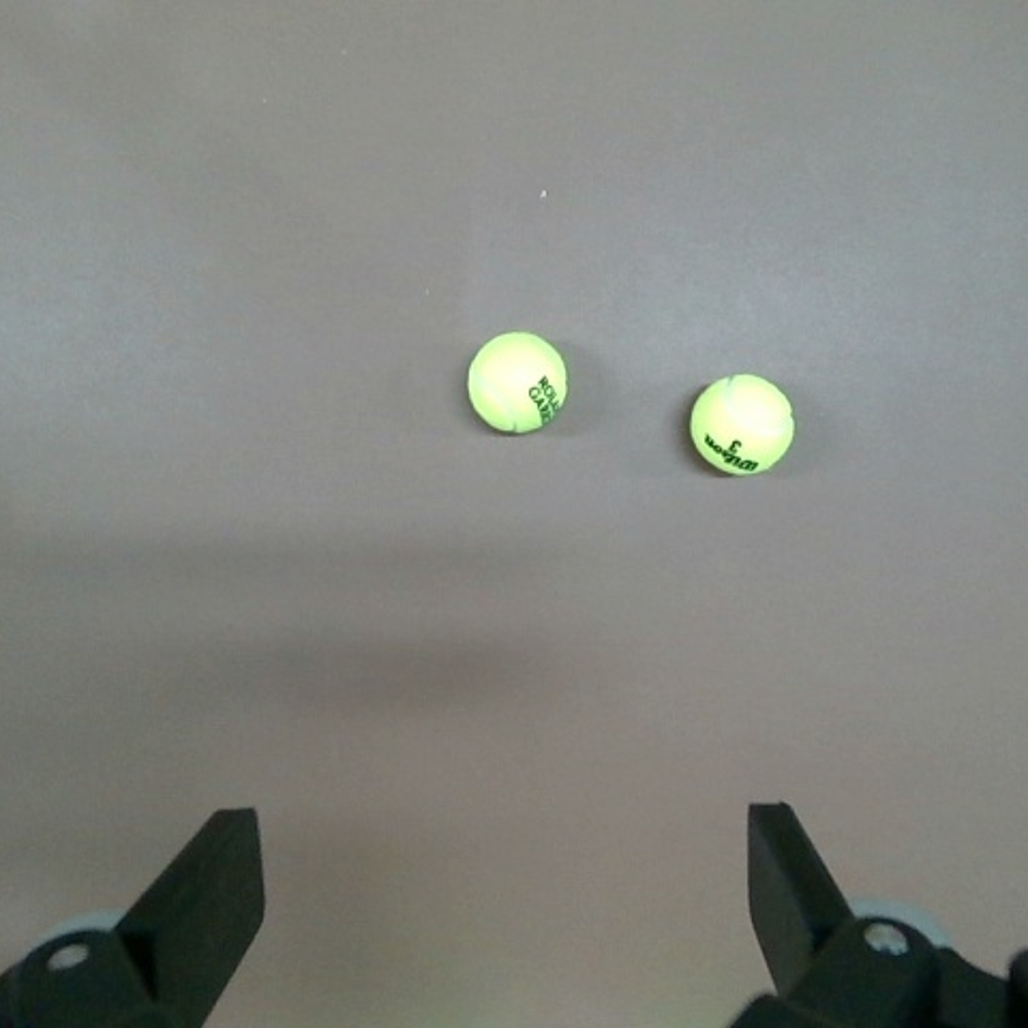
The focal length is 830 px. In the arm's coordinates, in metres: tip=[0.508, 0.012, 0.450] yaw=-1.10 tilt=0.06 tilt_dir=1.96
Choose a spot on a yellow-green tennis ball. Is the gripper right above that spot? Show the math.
Yellow-green tennis ball: at (519, 384)
Going straight down, the gripper lands at: (574, 529)
Gap right in the picture ≈ -0.033 m
Gap up in the picture ≈ 0.104 m
Picture right, in the arm's axes = (cos(yaw), sin(yaw)) = (cos(-1.10), sin(-1.10)) = (0.454, -0.891)
Picture up, in the arm's axes = (-sin(yaw), cos(yaw)) = (0.891, 0.454)
Move = gap right * picture right + gap up * picture up = -0.033 * (0.454, -0.891) + 0.104 * (0.891, 0.454) = (0.078, 0.077) m
Target = tip + move = (0.508, 0.012) + (0.078, 0.077) = (0.586, 0.089) m
Distance to move = sqrt(0.078^2 + 0.077^2) = 0.110 m
Lined up (within 0.02 m)? 0.110 >= 0.02, so no
